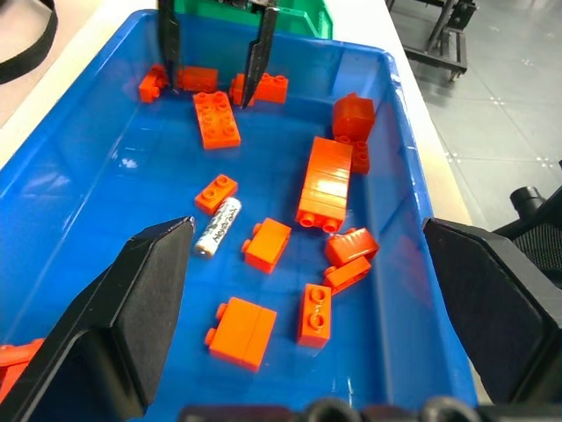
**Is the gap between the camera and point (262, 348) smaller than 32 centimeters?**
yes

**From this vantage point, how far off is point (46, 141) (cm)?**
19.0 centimeters

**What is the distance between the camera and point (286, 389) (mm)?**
181 millimeters

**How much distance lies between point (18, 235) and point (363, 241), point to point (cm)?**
19.5 centimeters

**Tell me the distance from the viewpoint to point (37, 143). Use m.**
0.186 meters

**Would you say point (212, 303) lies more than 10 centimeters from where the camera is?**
yes

